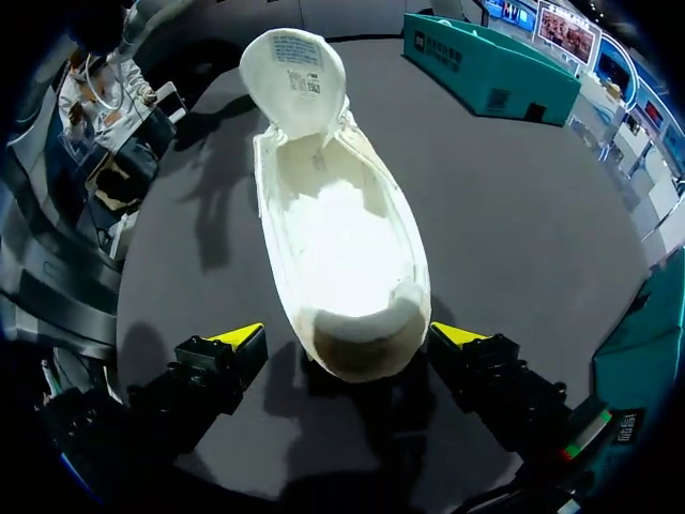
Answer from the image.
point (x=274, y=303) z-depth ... 19.1 cm
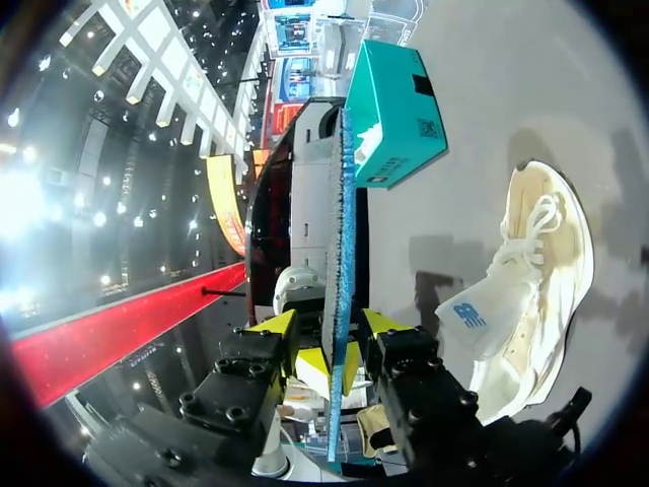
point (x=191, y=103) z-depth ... 491.1 cm
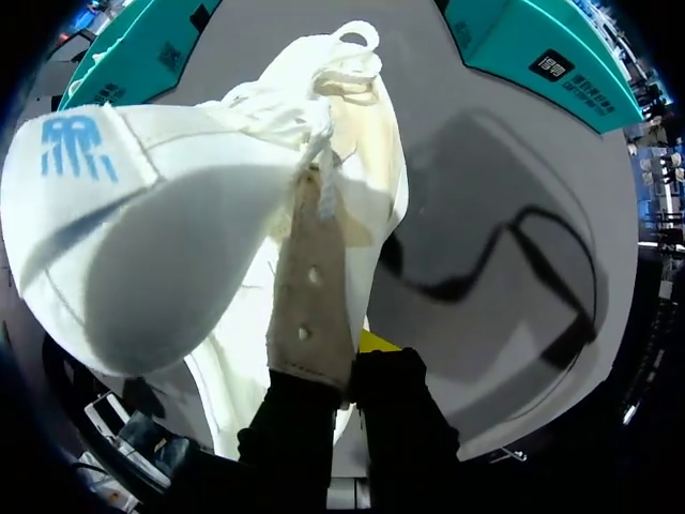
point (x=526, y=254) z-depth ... 20.0 cm
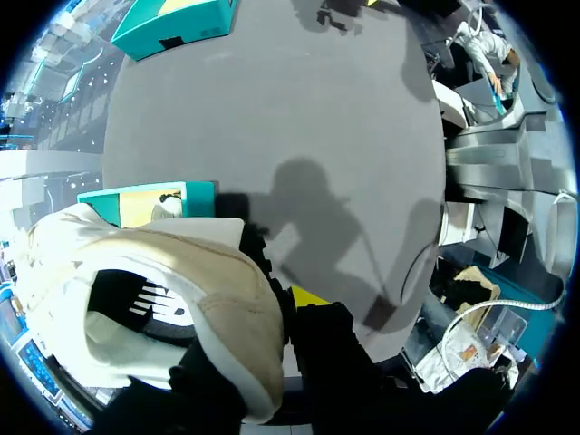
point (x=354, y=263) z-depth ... 42.6 cm
